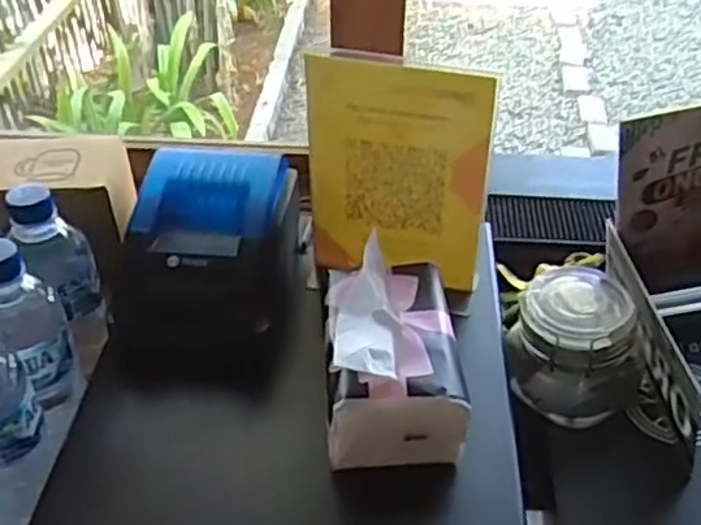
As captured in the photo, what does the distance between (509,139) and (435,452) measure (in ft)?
8.00

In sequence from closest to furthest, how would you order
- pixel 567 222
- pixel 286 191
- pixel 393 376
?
1. pixel 393 376
2. pixel 286 191
3. pixel 567 222

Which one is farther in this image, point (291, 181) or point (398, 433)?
point (291, 181)

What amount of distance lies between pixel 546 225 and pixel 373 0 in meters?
0.31

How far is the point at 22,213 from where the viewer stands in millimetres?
585

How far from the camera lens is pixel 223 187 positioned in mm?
641

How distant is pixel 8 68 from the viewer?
8.548 feet

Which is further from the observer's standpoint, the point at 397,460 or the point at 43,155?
the point at 43,155

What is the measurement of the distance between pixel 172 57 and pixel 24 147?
7.077 ft

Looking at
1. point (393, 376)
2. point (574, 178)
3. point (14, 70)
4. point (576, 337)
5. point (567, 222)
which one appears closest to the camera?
point (393, 376)

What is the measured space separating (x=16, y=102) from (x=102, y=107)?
1.300 ft

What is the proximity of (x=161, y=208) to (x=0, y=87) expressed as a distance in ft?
7.34

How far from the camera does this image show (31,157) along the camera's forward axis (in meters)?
0.68

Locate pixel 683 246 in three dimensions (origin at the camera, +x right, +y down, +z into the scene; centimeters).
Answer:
(32.2, -1.6, 74.8)

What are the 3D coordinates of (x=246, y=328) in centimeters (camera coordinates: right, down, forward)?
(-8.0, 5.0, 60.5)

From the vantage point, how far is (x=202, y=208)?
24.99 inches

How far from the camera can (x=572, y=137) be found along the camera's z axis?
2786 millimetres

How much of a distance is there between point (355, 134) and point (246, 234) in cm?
11.7

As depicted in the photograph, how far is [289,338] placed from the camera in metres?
0.65

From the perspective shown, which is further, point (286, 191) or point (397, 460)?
point (286, 191)

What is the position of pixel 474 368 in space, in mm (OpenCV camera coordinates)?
(100, 86, 630)

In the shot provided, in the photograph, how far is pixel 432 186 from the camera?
635 mm

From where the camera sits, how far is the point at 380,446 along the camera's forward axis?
537mm
